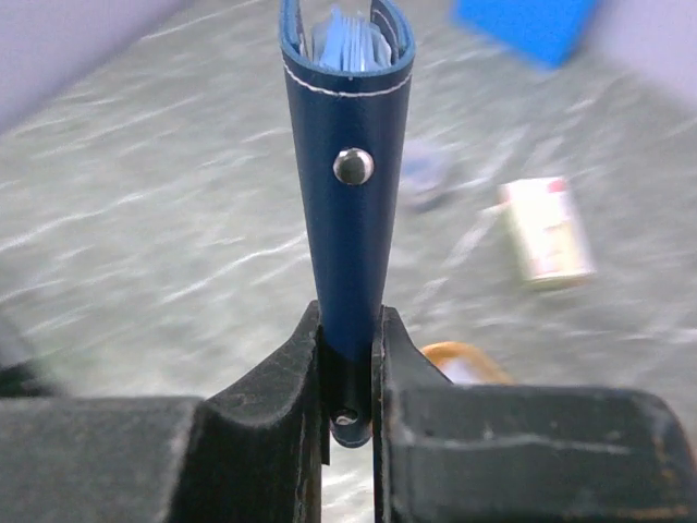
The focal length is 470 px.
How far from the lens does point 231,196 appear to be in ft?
1.726

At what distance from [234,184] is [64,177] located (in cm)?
19.2

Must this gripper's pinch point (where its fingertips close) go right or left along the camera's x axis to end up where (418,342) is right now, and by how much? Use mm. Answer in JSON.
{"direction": "right", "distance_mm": 64}

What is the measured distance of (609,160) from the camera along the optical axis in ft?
1.722

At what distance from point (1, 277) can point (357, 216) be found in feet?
1.791

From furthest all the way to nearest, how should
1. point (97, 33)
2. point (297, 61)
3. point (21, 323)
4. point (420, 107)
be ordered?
point (97, 33)
point (420, 107)
point (21, 323)
point (297, 61)

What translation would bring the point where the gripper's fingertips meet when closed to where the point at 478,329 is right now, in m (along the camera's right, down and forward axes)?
(0.123, 0.048, 0.305)

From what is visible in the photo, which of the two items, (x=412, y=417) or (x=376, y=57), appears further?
(x=376, y=57)

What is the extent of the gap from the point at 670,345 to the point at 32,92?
766 mm

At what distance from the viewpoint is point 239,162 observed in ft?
1.783

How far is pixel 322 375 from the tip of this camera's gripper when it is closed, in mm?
59

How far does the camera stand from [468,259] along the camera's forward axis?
484mm

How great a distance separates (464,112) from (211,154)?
301 millimetres

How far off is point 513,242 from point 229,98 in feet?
1.237

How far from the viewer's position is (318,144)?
0.079 meters

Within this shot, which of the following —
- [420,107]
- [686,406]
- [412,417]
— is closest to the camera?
[412,417]

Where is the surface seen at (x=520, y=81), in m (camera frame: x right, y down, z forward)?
(0.215, -0.226, 0.576)

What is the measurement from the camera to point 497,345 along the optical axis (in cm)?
44.7

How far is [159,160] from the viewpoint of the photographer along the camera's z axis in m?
0.550

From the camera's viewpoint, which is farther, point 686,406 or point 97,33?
point 97,33

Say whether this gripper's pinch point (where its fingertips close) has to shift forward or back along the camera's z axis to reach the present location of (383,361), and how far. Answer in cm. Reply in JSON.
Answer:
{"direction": "back", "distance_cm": 5.1}

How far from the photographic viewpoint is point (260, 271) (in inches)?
19.26

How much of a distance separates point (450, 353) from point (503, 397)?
1.299 feet

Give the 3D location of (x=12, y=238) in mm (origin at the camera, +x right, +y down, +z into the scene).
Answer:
(-354, -25, 518)

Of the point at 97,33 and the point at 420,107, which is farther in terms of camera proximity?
the point at 97,33

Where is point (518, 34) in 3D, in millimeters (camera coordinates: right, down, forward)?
(216, -288, 581)

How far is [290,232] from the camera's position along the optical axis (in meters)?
0.506
